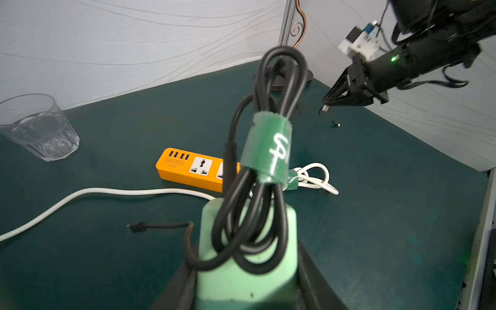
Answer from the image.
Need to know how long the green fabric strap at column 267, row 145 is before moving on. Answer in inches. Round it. 1
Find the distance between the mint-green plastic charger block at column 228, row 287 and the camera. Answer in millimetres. 68
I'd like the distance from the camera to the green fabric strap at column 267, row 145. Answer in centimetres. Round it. 7
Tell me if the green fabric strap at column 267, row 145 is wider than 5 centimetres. no
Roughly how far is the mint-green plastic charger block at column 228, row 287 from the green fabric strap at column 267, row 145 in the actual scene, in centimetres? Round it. 5
